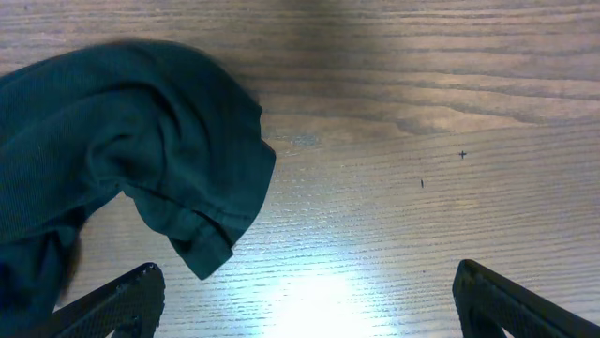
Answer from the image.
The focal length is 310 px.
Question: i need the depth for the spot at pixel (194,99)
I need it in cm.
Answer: ~20.2 cm.

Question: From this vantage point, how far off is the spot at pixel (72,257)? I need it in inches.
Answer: ~8.3 in.

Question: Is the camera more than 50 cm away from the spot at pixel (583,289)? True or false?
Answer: False.

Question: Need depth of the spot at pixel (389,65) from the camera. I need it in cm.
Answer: ~22.6 cm.

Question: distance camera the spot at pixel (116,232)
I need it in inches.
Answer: ~8.4 in.

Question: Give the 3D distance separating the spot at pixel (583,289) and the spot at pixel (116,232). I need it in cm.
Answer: ~35.3 cm.

